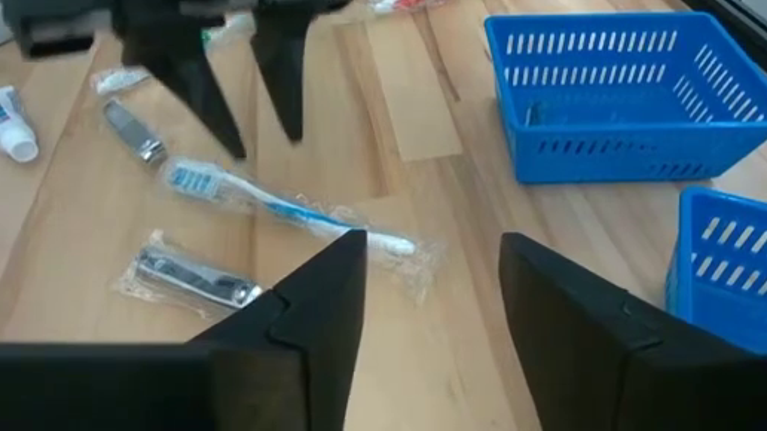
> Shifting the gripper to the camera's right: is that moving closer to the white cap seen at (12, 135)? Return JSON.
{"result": "no"}
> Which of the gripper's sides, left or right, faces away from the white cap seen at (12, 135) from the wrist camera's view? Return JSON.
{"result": "right"}
